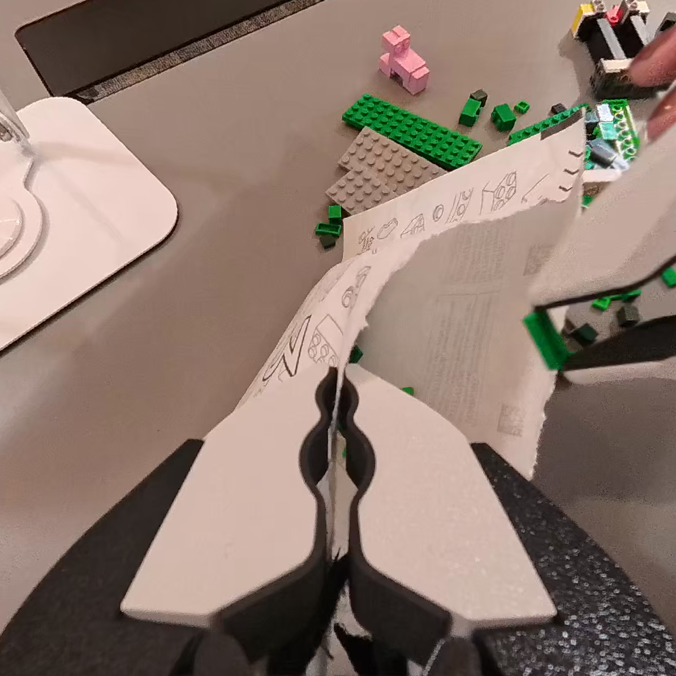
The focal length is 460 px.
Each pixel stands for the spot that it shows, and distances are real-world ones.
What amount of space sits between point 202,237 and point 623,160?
0.932 feet

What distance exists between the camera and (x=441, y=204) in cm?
19.3

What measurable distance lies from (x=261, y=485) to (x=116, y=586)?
28 millimetres

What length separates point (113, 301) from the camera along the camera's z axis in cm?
29.0

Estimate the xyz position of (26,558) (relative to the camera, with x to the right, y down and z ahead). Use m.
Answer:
(-0.160, 0.115, 0.218)

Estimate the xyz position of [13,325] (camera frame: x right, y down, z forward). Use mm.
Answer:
(-197, -4, 278)

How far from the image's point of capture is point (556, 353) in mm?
119

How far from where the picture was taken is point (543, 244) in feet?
0.425

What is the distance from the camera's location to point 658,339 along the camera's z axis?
10.8 centimetres

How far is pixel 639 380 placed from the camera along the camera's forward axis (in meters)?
0.259

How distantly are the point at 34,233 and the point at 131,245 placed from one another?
6.3cm

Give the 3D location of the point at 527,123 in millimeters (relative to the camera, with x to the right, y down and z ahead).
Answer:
(135, -148, 354)

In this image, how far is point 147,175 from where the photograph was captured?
332mm

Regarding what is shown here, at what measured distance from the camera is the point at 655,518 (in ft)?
0.732

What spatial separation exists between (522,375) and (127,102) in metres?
0.370

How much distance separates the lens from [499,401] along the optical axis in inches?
5.08
